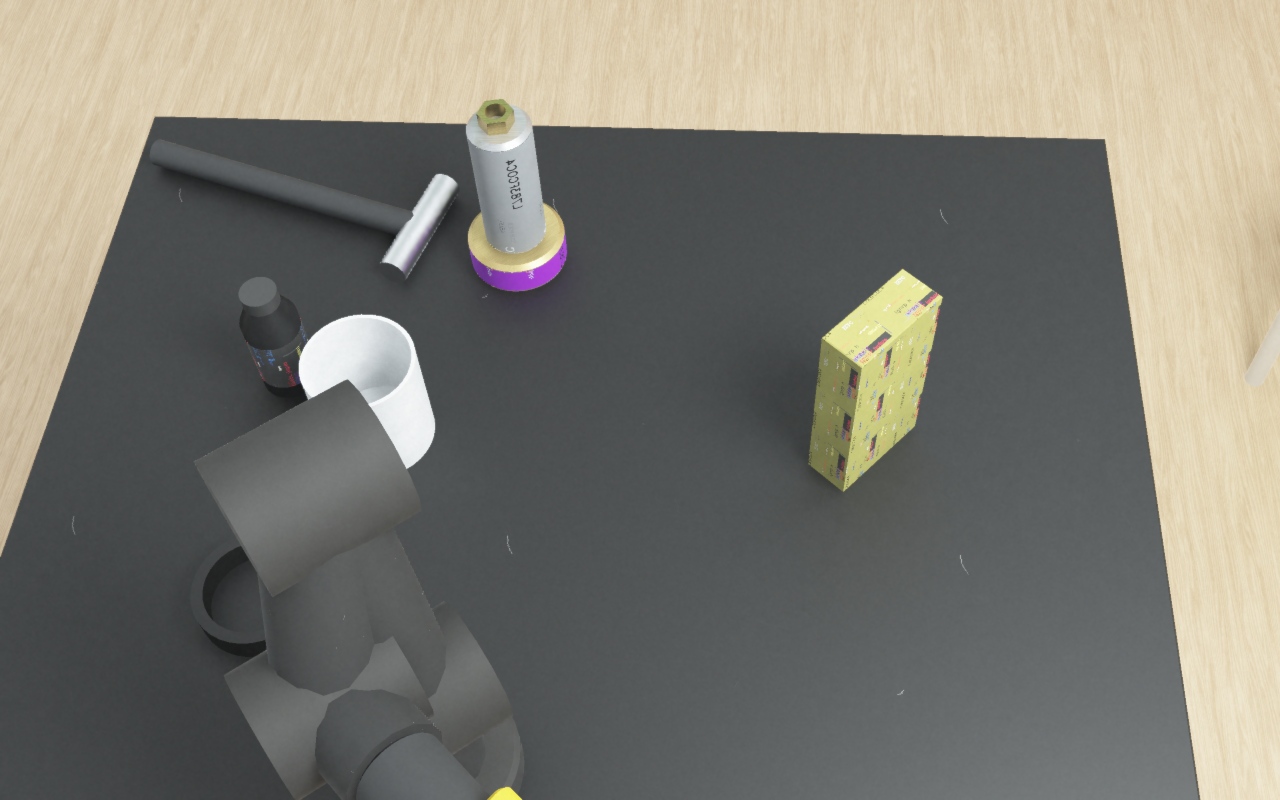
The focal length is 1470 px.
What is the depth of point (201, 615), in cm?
110.5
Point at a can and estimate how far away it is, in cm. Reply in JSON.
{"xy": [508, 184], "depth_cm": 119.9}
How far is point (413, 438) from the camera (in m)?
1.18
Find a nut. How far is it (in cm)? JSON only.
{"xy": [493, 111], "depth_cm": 117.8}
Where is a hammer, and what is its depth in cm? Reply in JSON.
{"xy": [325, 201], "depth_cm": 133.5}
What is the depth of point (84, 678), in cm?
110.6
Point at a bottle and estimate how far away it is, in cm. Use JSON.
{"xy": [273, 336], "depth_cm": 117.6}
